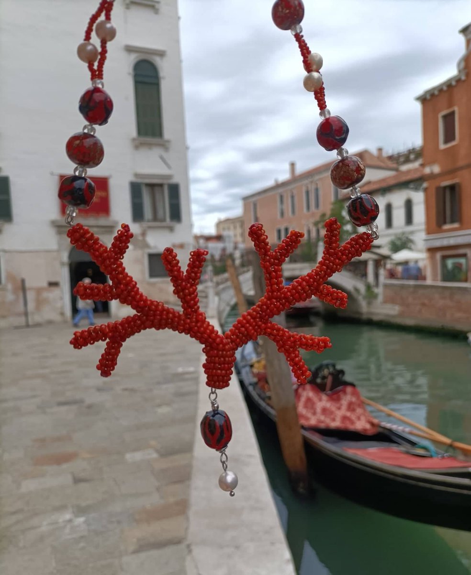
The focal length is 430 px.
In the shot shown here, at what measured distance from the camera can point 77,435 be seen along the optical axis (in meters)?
3.07

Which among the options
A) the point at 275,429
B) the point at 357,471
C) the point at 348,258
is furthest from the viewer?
the point at 275,429

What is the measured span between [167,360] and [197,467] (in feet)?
11.7

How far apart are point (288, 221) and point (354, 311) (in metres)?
11.5

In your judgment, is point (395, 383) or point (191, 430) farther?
point (395, 383)

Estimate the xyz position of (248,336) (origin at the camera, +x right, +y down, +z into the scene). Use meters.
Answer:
(0.02, 0.09, 0.76)

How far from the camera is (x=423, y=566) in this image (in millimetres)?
2689

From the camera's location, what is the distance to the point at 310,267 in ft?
30.6

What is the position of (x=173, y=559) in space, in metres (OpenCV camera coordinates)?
(-0.25, 1.11, 1.77)

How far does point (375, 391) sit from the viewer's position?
256 inches

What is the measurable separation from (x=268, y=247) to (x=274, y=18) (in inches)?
17.1

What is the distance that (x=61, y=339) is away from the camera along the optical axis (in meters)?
7.11

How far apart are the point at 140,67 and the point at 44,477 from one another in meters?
4.17

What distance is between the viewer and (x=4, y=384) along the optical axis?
452 cm

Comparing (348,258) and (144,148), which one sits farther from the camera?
(144,148)

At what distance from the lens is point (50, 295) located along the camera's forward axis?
28.1 feet

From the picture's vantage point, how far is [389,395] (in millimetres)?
6254

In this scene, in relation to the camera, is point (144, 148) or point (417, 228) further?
point (417, 228)

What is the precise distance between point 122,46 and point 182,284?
4371 mm

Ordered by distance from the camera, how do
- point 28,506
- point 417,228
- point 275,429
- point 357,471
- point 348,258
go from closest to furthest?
point 348,258 → point 28,506 → point 357,471 → point 275,429 → point 417,228

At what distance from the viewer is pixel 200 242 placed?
2.84m

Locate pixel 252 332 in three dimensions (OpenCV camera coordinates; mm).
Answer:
(31, 79, 758)

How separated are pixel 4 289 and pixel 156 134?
15.9 ft
